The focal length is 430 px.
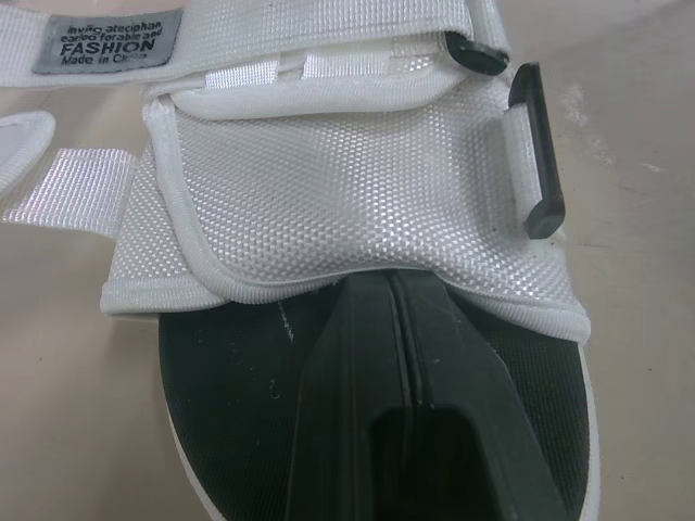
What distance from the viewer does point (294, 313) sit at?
0.093 m

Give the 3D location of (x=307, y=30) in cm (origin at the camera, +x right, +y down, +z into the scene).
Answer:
(-1.0, -5.7, 10.4)

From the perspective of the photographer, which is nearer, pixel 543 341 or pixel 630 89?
pixel 543 341

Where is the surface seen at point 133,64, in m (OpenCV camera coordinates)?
(-0.063, -0.057, 0.122)

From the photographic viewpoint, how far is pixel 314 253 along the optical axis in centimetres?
8.7

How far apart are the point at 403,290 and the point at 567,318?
0.039 meters

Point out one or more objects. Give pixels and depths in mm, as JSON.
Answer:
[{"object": "insole", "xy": [240, 370], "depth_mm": 93}]

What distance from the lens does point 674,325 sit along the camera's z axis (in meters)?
0.099

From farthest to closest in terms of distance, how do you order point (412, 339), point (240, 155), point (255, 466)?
1. point (240, 155)
2. point (255, 466)
3. point (412, 339)

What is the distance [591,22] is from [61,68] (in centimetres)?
21.9

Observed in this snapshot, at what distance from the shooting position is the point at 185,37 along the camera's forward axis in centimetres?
12.1

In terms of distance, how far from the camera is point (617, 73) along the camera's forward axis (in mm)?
167

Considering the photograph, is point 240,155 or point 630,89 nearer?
point 240,155

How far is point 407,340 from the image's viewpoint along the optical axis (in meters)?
0.064

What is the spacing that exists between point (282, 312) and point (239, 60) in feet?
0.221

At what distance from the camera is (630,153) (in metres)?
0.139

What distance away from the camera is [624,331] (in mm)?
98

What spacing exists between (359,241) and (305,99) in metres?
0.042
